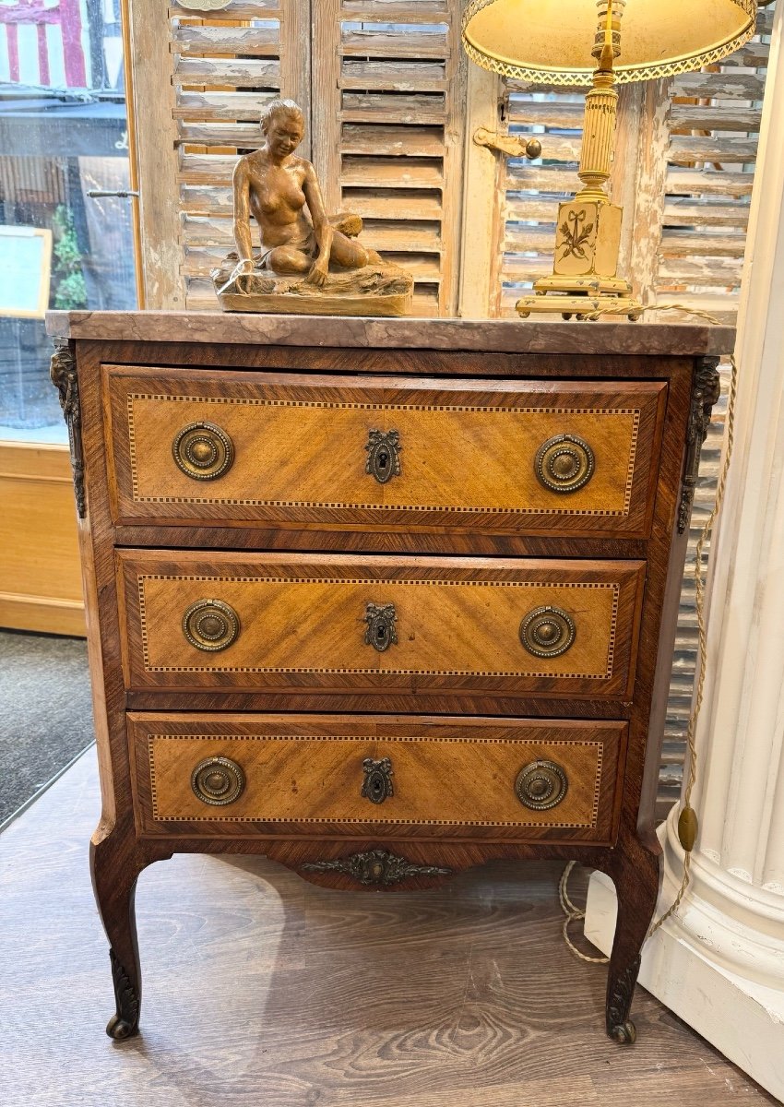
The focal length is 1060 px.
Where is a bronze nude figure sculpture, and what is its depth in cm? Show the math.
Position in the image: (299, 237)
Edge pixels: (250, 153), (346, 315)
Span in the image = √((346 − 250)² + (315 − 153)²) = 188 px
True span ≈ 20.3 cm
Distance from the camera = focal length × true span / span in the image = 1060 × 20.3 / 188 = 114.5 cm
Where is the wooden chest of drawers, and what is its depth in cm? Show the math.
Position in the image: (381, 594)
Edge pixels: (88, 605), (674, 583)
Span in the image = √((674 − 88)² + (605 − 583)²) = 586 px
True span ≈ 57.3 cm
Distance from the camera = focal length × true span / span in the image = 1060 × 57.3 / 586 = 103.6 cm
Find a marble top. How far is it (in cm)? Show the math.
Position in the image: (390, 333)
Edge pixels: (47, 322), (733, 339)
Span in the image = √((733 − 47)² + (339 − 322)²) = 686 px
True span ≈ 62.4 cm
Distance from the camera = focal length × true span / span in the image = 1060 × 62.4 / 686 = 96.4 cm
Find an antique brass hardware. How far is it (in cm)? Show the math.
Position in the image: (697, 431)
Edge pixels: (680, 532), (711, 358)
Span in the image = √((711 − 680)² + (532 − 358)²) = 177 px
True span ≈ 16.7 cm
Distance from the camera = focal length × true span / span in the image = 1060 × 16.7 / 177 = 100.0 cm
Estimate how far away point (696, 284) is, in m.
1.44
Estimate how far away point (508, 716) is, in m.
1.07
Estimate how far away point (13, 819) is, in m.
1.60
